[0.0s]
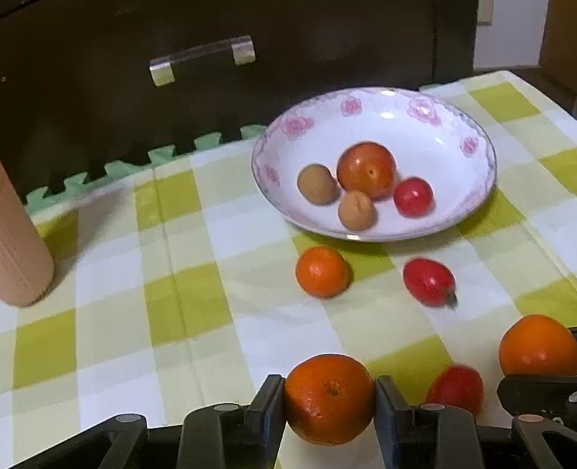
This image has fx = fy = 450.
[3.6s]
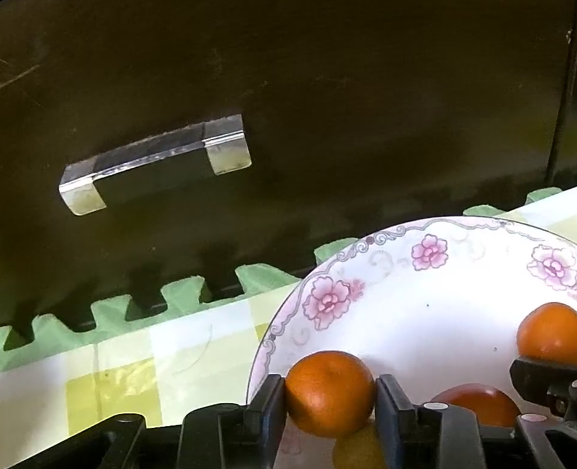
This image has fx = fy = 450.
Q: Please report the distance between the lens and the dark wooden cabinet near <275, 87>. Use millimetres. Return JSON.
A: {"answer_mm": 199}
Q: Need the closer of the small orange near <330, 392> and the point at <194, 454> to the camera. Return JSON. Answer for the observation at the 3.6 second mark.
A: {"answer": "point at <194, 454>"}
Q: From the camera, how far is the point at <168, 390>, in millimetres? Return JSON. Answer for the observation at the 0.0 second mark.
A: {"answer_mm": 251}
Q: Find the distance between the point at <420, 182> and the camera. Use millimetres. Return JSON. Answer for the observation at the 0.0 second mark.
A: {"answer_mm": 302}
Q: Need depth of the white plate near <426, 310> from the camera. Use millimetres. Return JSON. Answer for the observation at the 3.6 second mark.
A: {"answer_mm": 207}
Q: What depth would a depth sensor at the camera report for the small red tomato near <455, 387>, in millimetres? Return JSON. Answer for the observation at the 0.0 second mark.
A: {"answer_mm": 206}
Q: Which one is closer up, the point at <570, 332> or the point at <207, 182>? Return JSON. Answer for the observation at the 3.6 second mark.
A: {"answer": "point at <570, 332>"}
